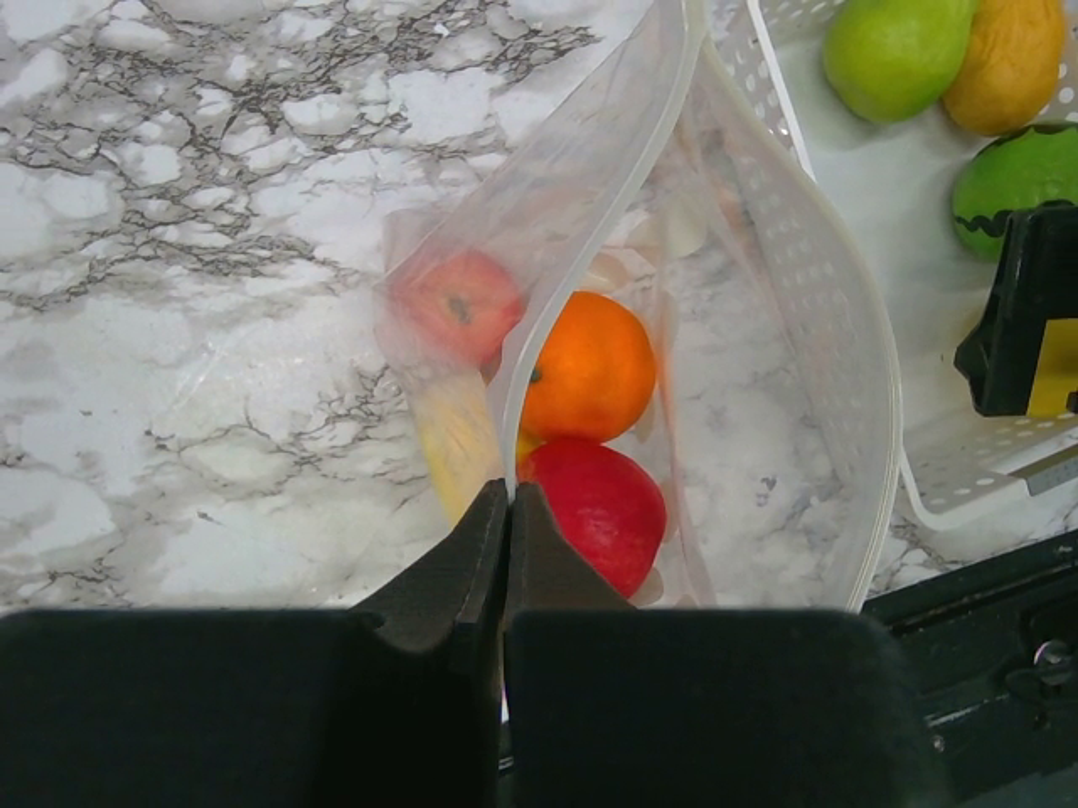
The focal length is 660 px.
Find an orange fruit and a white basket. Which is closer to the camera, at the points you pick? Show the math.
Orange fruit: pixel (593, 377), depth ≈ 29.4 cm
White basket: pixel (885, 177), depth ≈ 40.9 cm
Depths: 29.4 < 40.9
Answer: orange fruit
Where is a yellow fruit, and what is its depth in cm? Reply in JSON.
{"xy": [1008, 76], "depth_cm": 36.1}
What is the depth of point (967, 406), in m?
0.425
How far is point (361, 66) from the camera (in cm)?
36.6
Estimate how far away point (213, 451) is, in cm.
36.4
